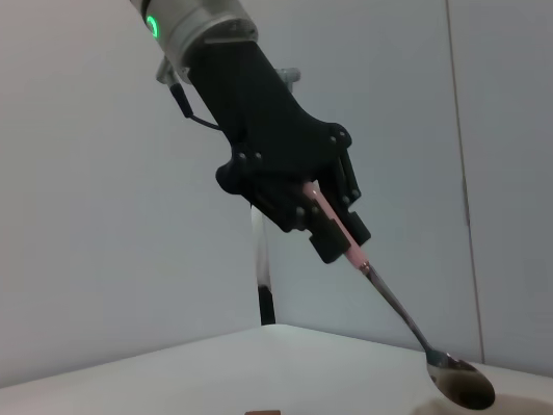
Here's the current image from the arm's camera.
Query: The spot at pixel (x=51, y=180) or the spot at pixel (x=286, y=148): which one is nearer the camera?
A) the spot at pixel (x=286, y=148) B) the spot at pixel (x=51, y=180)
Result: A)
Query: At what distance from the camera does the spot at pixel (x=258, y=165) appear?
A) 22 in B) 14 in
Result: B)
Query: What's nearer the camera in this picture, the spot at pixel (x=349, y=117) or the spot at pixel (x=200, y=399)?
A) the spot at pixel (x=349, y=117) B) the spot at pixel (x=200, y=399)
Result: B)
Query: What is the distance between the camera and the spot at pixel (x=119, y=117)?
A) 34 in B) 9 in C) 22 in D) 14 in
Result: A)
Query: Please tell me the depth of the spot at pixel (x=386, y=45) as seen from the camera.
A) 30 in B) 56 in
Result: A)
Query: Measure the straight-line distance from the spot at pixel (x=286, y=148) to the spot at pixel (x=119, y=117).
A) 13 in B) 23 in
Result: B)
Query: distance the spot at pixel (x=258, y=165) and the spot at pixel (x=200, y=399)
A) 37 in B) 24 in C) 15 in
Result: C)
